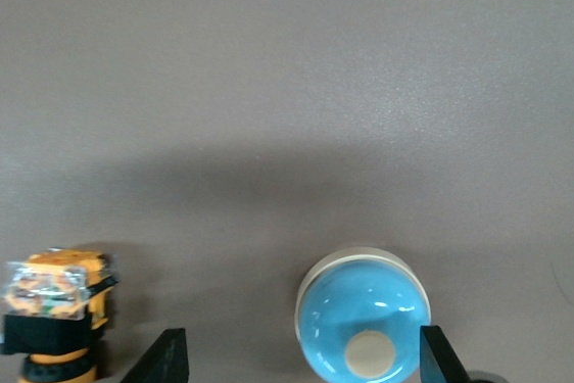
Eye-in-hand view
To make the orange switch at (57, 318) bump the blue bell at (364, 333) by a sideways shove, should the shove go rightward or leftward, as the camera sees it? rightward
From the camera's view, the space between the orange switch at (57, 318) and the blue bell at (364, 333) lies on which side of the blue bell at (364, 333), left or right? left
